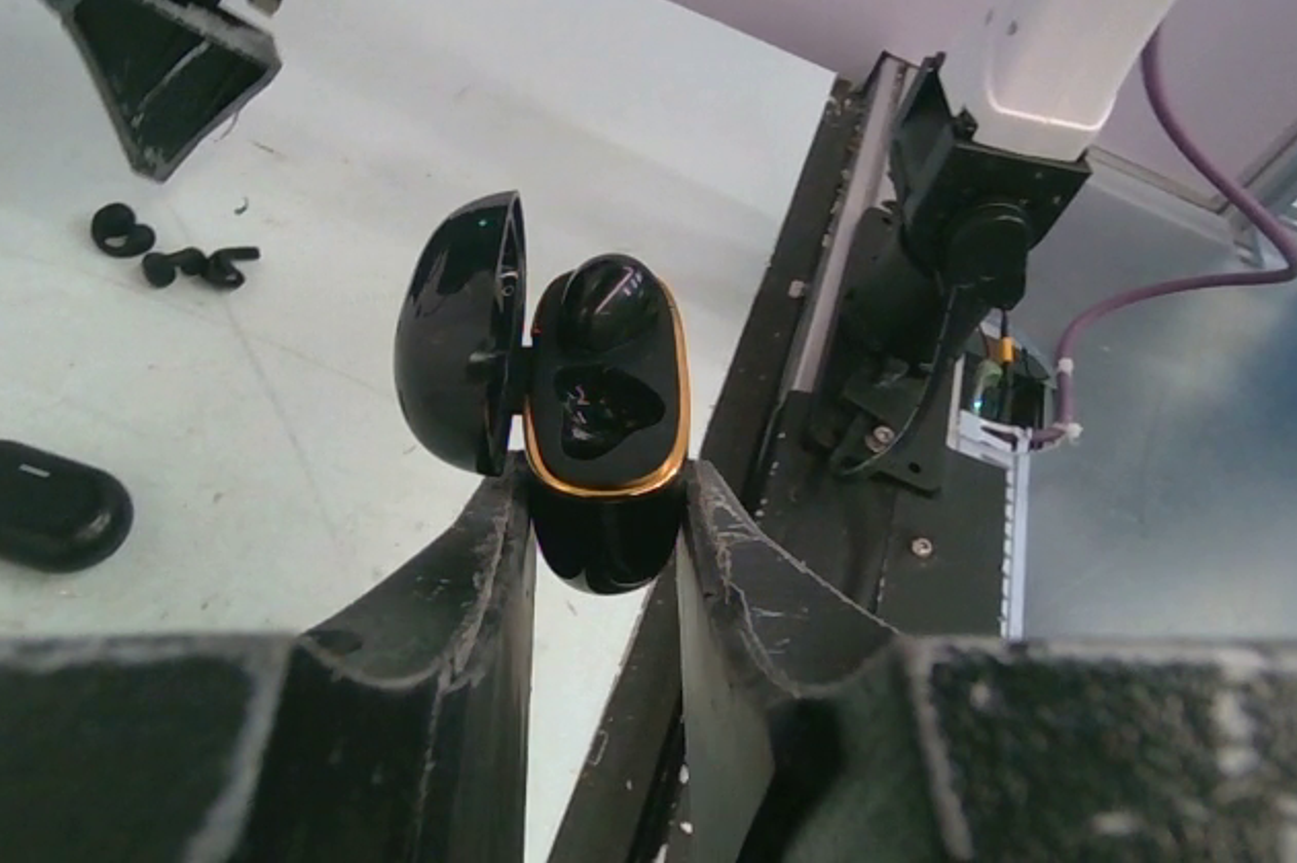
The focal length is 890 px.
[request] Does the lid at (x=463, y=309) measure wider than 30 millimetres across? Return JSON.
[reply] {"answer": false}
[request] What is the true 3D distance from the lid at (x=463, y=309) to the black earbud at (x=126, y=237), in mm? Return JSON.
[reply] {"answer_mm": 357}
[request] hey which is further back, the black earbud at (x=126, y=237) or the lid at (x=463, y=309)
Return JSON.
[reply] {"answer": "black earbud"}
